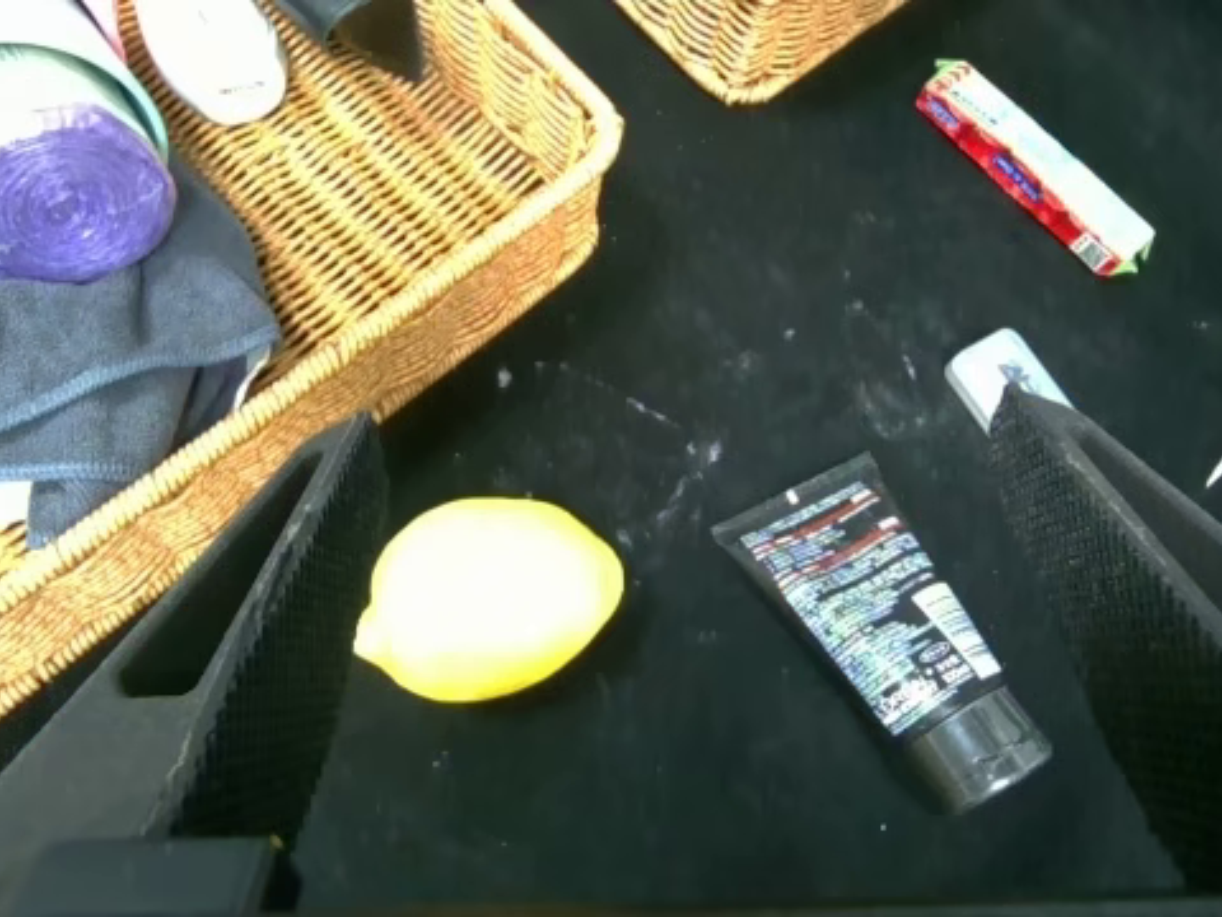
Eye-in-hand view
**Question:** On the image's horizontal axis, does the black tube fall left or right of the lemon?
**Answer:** right

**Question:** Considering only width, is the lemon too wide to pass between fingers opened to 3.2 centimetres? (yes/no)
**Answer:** yes

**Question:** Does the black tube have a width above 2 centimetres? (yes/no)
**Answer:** yes

